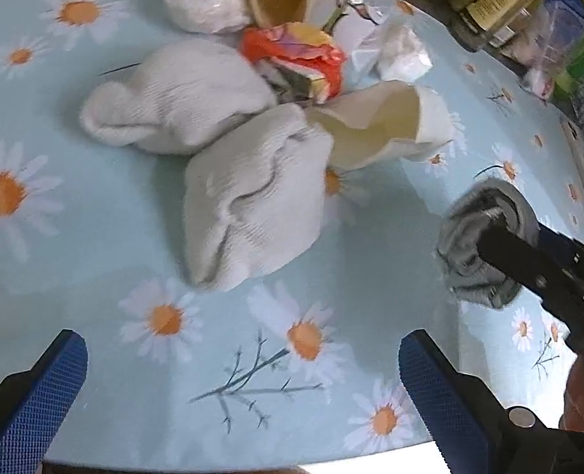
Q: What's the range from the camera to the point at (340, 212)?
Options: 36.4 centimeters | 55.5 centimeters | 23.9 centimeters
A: 23.9 centimeters
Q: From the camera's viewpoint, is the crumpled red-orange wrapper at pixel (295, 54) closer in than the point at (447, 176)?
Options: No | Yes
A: Yes
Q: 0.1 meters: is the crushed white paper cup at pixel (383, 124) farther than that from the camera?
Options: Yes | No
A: Yes
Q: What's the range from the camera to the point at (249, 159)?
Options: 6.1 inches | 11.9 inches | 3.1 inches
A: 6.1 inches
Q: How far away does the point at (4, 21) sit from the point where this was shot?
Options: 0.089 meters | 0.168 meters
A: 0.168 meters
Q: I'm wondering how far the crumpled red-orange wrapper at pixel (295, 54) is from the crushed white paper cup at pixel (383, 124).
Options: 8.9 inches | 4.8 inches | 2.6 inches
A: 2.6 inches
